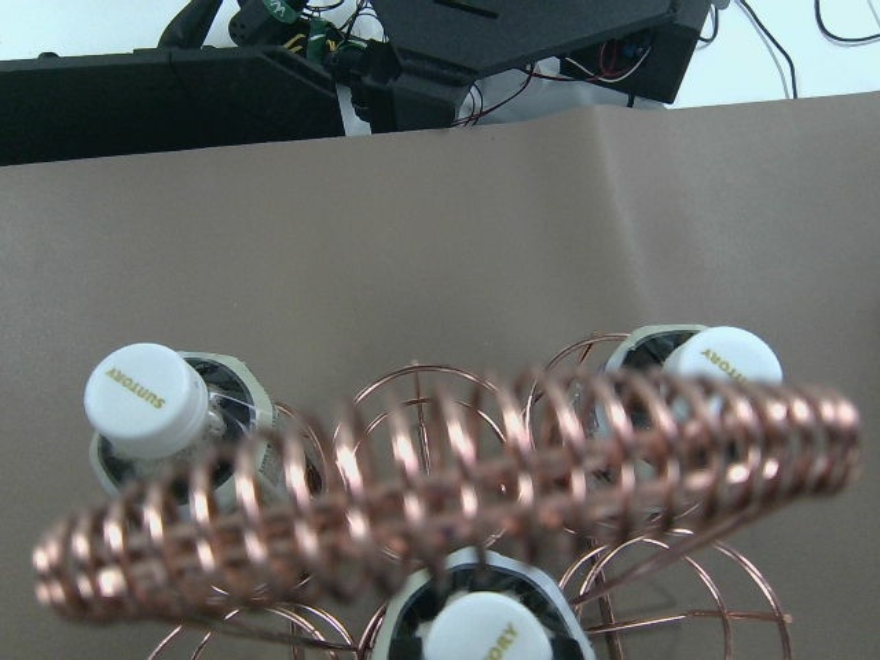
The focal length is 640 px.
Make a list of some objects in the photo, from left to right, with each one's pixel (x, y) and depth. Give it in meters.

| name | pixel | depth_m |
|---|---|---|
| bottle with white cap | [150, 407] | 0.176 |
| bottle with white cap | [488, 605] | 0.163 |
| copper wire rack | [619, 479] | 0.153 |
| bottle with white cap | [725, 352] | 0.187 |

